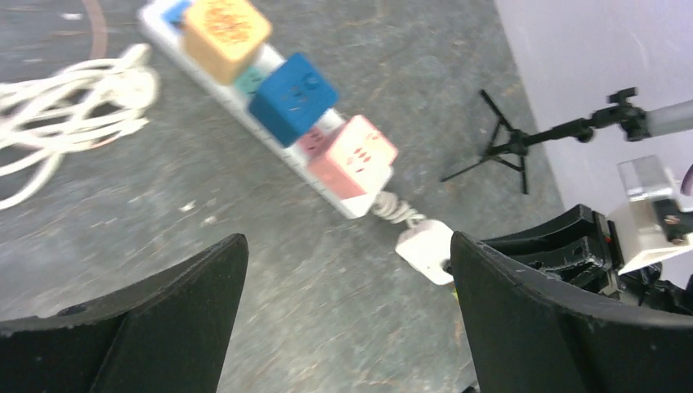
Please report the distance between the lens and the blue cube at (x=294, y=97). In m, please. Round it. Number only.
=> 0.32
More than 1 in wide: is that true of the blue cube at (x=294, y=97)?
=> yes
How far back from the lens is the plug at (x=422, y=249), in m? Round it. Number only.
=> 0.34
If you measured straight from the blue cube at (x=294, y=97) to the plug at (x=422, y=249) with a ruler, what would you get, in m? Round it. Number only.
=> 0.19
